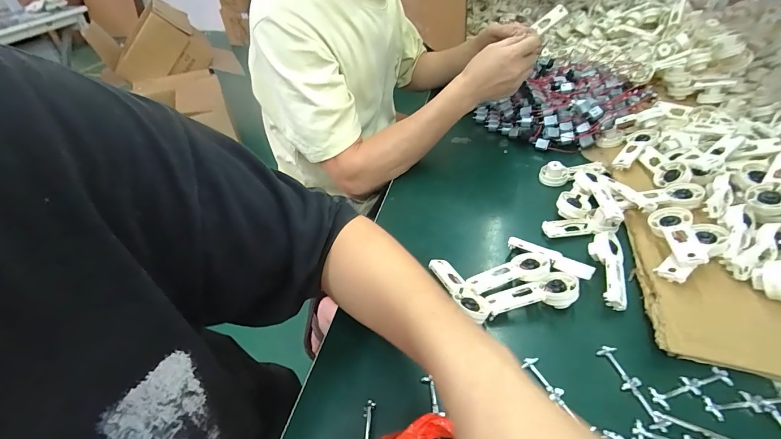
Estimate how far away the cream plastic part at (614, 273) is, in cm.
38.3
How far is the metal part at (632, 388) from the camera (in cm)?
30.4
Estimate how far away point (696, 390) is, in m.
0.30
